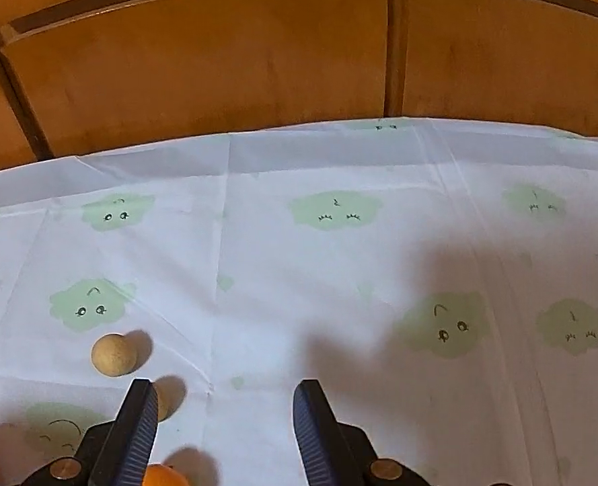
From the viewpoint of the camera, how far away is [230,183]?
33.7cm

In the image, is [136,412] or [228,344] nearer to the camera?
[136,412]

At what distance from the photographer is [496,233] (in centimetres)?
29.7

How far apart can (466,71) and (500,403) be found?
0.31m

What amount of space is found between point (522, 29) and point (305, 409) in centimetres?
41.9

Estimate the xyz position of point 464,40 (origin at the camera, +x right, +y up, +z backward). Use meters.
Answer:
(0.168, 0.197, -0.348)

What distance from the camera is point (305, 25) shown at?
33.5 cm

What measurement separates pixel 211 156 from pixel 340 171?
11.5 centimetres

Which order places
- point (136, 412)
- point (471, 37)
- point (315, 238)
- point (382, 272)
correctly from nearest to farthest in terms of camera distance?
point (136, 412) < point (382, 272) < point (315, 238) < point (471, 37)

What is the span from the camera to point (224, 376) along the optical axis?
0.22 metres

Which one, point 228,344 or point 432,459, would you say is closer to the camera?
point 432,459

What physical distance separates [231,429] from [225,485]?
31mm

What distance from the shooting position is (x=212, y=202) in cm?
32.3

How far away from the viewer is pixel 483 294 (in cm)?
26.0

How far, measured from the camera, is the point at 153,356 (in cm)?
23.2

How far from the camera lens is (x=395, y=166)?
0.35m

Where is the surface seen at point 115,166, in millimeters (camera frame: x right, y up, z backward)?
(-172, 76, -362)

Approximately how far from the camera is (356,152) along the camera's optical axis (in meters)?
0.36

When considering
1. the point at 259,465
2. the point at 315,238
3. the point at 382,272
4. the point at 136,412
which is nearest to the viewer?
the point at 136,412

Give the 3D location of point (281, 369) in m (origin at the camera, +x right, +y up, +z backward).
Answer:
(-0.009, -0.072, -0.228)

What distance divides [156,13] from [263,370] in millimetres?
307

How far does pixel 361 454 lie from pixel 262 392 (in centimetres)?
14.3

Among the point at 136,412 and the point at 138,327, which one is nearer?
the point at 136,412
